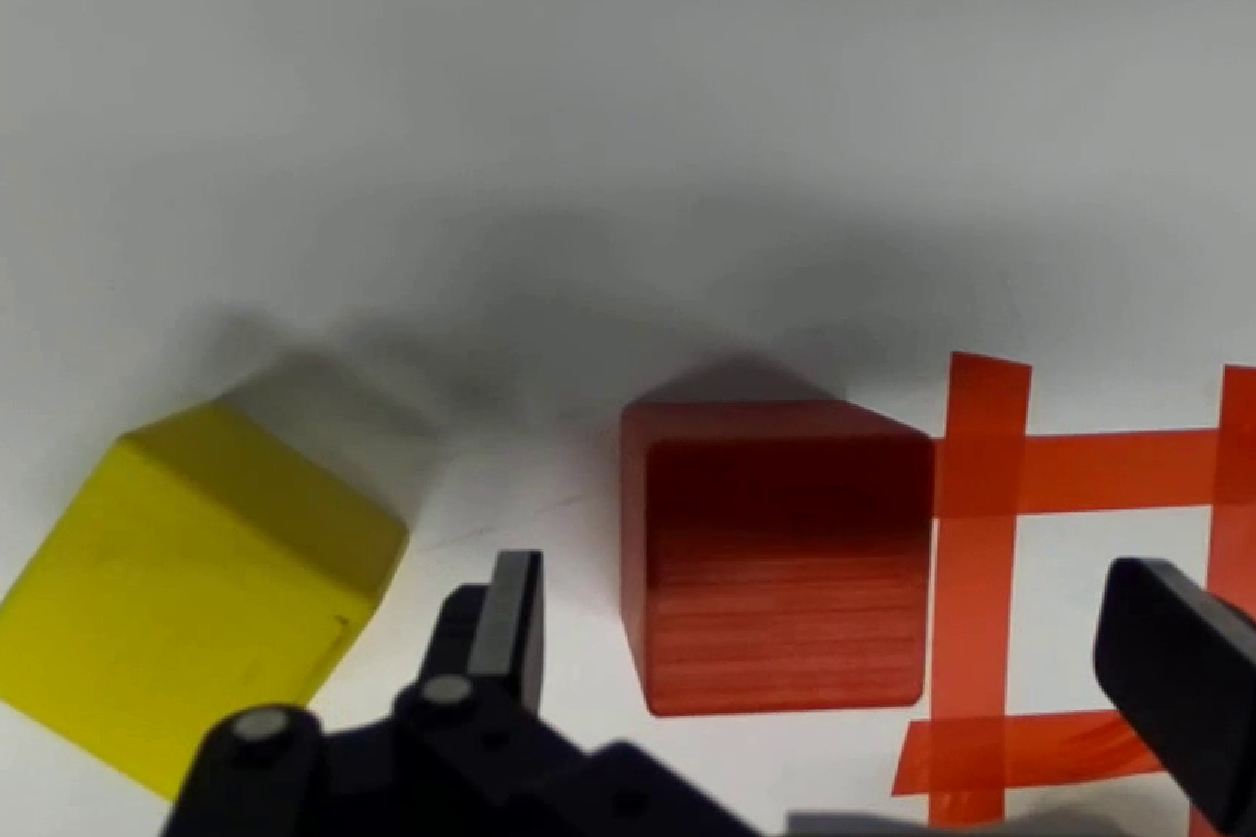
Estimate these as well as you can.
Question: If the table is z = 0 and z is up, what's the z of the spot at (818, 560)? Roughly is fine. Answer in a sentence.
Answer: It's 5 centimeters up.

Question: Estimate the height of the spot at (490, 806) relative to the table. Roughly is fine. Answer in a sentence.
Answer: It's 12 centimeters up.

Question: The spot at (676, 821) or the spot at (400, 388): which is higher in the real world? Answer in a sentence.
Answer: The spot at (676, 821) is higher.

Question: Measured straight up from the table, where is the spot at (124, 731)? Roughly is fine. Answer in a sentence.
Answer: Its height is 5 centimeters.

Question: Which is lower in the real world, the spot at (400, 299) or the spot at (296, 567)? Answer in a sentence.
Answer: The spot at (400, 299) is lower.

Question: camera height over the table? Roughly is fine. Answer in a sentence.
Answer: It's 21 centimeters up.

